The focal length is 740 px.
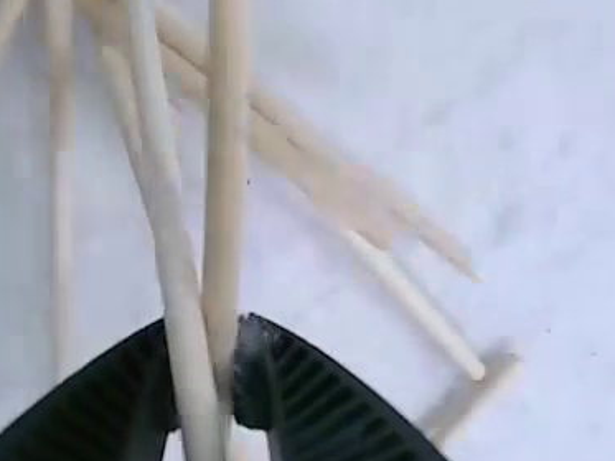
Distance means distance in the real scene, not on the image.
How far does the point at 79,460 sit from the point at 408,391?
11.8cm

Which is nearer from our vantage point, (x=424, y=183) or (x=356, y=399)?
(x=356, y=399)

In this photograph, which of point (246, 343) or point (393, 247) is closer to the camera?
point (246, 343)

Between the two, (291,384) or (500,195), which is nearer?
(291,384)

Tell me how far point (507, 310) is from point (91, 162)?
0.364 feet

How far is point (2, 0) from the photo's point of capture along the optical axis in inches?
6.50

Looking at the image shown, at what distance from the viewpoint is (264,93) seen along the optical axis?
17.6 centimetres

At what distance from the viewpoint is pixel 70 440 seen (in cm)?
9.9

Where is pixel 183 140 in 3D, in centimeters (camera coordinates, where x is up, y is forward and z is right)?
(2.2, 17.7, -3.0)

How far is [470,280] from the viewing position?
0.631 ft

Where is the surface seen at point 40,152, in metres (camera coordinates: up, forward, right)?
(0.019, 0.174, -0.064)

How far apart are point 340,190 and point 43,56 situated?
0.253 ft

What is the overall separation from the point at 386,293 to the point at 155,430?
0.299 feet

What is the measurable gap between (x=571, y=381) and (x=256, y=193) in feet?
0.317

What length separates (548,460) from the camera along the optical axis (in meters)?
0.206

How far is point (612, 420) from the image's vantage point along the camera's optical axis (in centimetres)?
20.5

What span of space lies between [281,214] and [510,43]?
0.221ft

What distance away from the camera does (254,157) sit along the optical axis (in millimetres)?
179

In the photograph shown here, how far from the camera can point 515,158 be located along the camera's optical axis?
0.186 m

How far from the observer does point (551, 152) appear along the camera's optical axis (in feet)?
0.614

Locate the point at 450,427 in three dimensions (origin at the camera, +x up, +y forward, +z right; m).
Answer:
(-0.052, 0.201, 0.038)
